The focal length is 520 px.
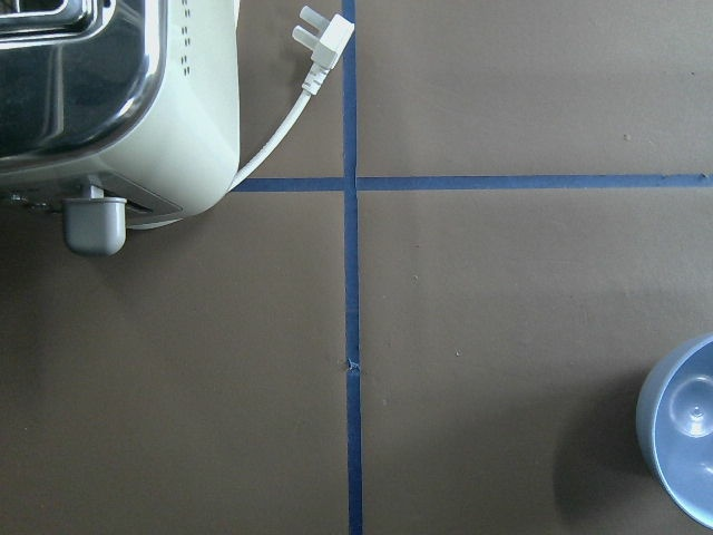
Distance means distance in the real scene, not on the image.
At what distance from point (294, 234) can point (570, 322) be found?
0.686 ft

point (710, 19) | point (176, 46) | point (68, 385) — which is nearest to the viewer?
point (176, 46)

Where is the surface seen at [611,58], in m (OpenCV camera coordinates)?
(0.187, -0.156, 0.380)

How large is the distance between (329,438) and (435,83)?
0.872 feet

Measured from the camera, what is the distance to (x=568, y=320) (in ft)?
1.231

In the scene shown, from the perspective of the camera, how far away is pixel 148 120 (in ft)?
0.674

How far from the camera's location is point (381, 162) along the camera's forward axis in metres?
0.373

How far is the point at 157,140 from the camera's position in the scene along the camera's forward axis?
0.731 ft

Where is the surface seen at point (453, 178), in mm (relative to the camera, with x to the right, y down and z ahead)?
(70, -67, 376)

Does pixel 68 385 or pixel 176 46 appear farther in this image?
pixel 68 385

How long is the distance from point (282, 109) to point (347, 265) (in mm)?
121

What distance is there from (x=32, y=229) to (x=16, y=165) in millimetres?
194

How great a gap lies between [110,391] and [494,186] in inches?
12.11

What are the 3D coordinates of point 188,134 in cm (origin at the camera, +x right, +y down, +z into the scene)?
(-8.0, -6.5, 24.7)

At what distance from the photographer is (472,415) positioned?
37.1cm

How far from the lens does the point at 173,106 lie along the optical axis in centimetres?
21.9

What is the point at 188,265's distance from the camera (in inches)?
14.39

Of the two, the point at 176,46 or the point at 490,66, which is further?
the point at 490,66

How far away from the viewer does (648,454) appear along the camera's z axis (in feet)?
1.090

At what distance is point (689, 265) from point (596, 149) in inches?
4.29

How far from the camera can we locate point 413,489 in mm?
368

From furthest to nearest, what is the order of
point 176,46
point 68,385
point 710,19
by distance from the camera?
point 710,19 → point 68,385 → point 176,46

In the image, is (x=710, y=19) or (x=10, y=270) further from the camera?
(x=710, y=19)
